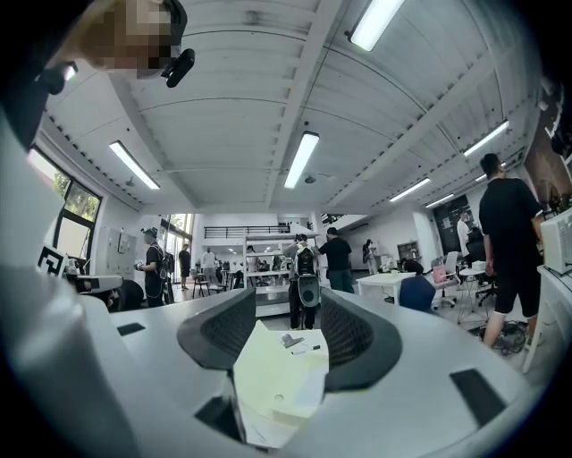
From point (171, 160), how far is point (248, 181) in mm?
1481

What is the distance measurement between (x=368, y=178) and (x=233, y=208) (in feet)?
11.043

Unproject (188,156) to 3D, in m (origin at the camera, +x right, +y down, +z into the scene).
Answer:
(-1.574, -1.096, 1.740)

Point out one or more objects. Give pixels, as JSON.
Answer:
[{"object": "box", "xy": [278, 380]}]

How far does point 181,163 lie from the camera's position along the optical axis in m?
1.823

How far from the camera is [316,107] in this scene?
1287 mm

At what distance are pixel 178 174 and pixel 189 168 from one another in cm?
32.8

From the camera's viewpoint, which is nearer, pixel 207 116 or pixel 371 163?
pixel 207 116

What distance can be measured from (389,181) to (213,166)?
13.121 ft

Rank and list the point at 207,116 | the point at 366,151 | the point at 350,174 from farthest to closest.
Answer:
the point at 350,174 → the point at 366,151 → the point at 207,116

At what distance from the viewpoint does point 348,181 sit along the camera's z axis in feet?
9.613

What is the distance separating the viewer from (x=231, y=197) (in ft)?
10.439

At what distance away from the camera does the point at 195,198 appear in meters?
2.949

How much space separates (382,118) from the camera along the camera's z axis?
1.340 metres

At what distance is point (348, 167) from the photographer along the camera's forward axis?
244.7cm

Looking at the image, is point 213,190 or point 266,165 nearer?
point 266,165

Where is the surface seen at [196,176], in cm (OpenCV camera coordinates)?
(-173.4, -93.8, 222.5)

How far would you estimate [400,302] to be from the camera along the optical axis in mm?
1070
